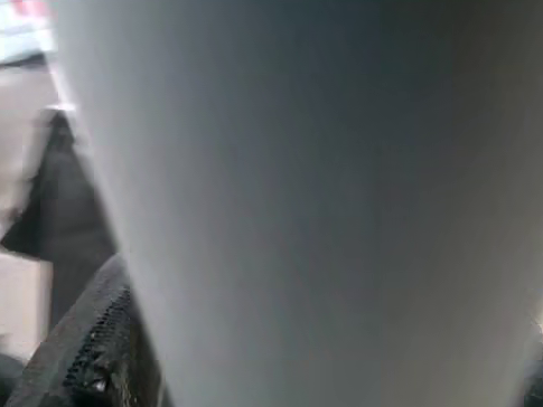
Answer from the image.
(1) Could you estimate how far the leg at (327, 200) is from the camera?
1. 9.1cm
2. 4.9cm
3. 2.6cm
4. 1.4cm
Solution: 2
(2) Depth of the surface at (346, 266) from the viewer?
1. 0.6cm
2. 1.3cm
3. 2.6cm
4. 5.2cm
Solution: 4
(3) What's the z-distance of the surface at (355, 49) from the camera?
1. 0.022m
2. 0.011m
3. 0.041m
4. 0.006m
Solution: 3
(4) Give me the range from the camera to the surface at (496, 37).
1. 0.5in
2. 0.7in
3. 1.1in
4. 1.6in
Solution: 4
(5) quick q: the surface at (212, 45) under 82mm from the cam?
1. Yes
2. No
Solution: 1
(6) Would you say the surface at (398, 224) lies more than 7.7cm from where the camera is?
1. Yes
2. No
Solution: 2
